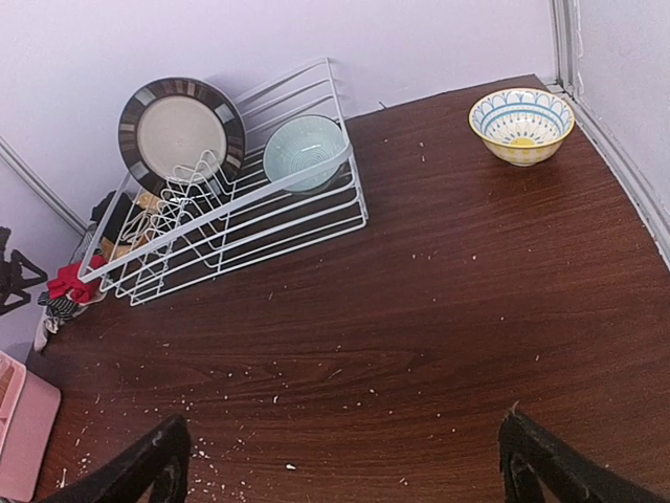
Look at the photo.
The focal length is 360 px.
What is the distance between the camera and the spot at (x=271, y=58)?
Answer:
503 mm
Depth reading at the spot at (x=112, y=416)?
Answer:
374 mm
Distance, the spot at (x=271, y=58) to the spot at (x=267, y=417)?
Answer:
504 mm
